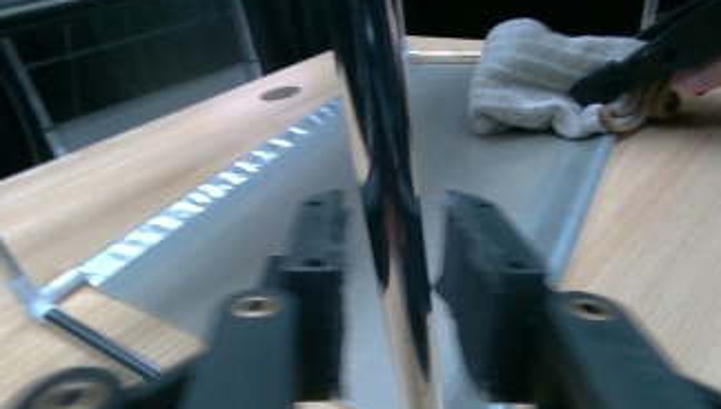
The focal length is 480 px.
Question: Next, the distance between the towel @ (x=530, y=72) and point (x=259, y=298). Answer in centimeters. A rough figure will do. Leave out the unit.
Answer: 37

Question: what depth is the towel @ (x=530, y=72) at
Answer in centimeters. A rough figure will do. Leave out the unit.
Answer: 38

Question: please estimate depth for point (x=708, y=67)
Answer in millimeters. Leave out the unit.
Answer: 304

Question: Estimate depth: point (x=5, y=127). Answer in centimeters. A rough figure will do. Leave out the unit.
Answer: 151

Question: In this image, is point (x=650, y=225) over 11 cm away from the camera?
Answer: Yes

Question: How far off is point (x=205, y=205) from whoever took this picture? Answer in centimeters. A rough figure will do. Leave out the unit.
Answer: 37

